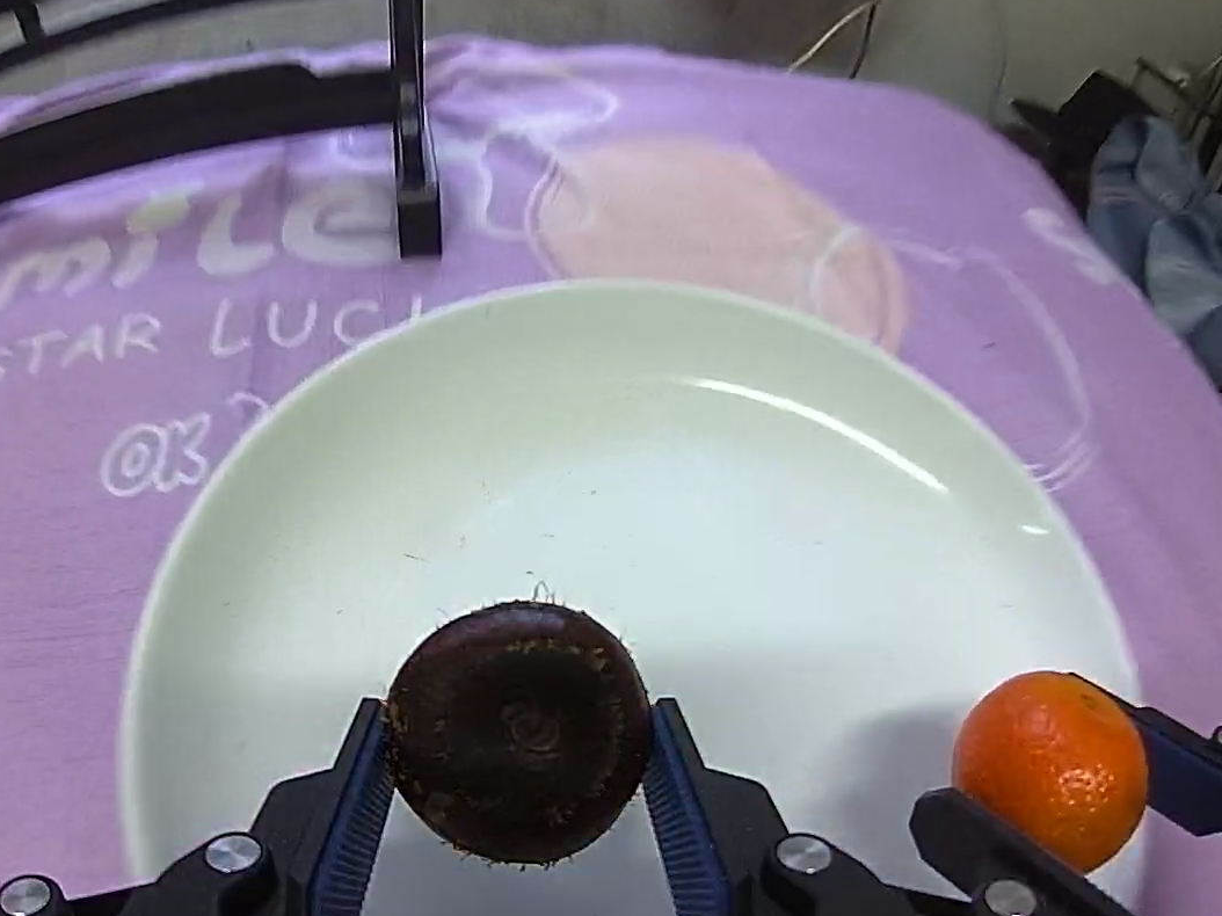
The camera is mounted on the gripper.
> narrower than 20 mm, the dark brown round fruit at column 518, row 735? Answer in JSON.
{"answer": false}
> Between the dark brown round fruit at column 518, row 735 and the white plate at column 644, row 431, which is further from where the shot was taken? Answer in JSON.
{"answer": "white plate"}
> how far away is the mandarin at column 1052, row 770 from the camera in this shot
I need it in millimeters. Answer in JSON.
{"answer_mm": 95}
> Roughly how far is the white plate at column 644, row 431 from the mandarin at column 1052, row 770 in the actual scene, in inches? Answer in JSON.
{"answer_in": 5.7}
